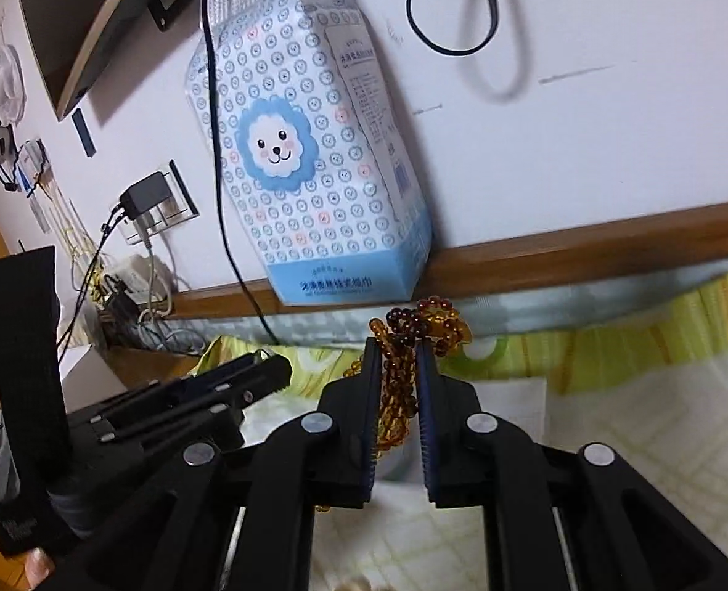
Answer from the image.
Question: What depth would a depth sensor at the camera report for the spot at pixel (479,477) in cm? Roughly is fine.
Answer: About 7 cm.

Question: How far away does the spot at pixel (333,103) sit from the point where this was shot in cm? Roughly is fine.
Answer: About 23 cm.

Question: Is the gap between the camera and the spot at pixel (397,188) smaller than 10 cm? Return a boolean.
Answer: False

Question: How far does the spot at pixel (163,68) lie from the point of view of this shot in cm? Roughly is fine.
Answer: About 37 cm.

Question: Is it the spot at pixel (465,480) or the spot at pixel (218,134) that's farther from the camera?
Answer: The spot at pixel (218,134).

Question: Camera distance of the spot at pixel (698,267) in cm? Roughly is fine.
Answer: About 24 cm.

